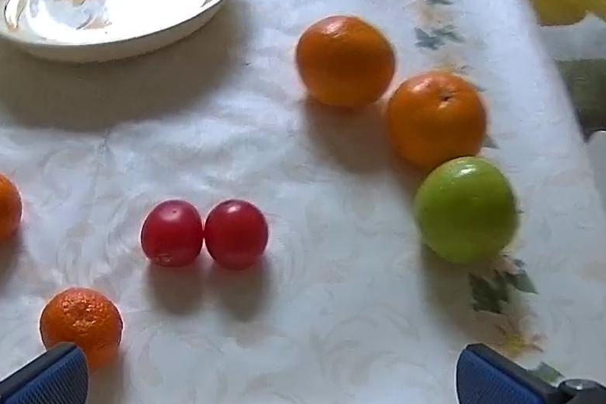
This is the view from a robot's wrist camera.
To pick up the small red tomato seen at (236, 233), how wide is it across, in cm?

Approx. 2.9 cm.

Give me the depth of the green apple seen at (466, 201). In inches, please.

Approx. 10.0 in.

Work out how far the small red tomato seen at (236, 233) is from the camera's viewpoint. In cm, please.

Approx. 26.2 cm.

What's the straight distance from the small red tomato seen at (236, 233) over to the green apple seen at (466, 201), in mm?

Approx. 105 mm.

